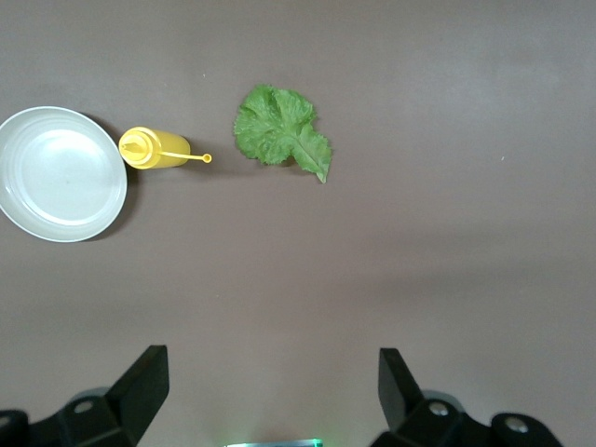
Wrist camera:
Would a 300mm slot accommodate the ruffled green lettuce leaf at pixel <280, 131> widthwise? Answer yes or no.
Yes
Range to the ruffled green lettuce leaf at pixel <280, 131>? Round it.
About 21in
